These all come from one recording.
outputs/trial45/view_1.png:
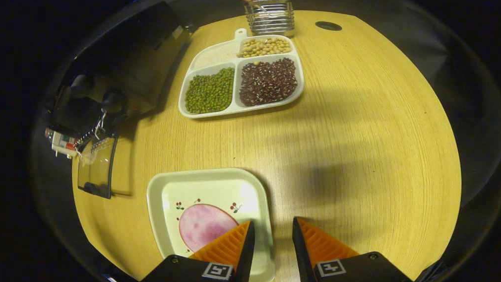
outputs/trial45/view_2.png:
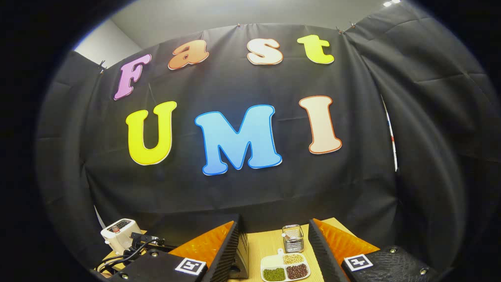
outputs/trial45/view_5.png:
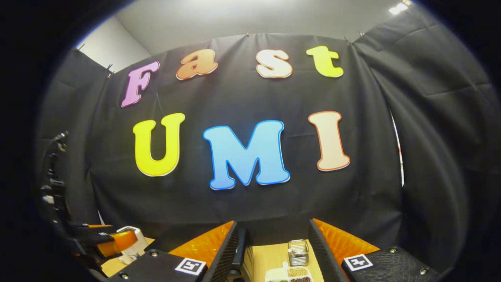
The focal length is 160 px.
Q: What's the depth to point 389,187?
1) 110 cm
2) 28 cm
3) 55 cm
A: 3)
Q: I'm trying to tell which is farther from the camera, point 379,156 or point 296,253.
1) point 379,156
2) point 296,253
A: 1)
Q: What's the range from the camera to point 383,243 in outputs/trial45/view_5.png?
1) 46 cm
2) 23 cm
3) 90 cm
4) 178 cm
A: 1)
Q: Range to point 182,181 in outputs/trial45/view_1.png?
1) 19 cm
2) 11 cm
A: 1)
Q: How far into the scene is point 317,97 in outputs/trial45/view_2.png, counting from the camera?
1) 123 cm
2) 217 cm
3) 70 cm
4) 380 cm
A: 3)
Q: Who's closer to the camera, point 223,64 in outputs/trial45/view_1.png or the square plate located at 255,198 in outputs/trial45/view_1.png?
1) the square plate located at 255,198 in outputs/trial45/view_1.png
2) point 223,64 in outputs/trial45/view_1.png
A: 1)
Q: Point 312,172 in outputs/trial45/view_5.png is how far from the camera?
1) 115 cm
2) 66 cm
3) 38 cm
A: 2)
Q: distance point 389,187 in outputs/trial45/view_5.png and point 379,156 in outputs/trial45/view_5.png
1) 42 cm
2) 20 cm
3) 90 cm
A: 2)
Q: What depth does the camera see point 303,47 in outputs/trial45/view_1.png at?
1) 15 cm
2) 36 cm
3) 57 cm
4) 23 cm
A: 4)
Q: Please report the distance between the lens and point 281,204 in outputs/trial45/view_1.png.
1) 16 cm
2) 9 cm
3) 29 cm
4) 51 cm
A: 1)
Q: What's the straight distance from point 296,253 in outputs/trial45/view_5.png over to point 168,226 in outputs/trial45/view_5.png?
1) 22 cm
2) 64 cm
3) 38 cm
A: 2)
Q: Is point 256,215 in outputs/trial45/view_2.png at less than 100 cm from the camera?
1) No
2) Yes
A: 2)
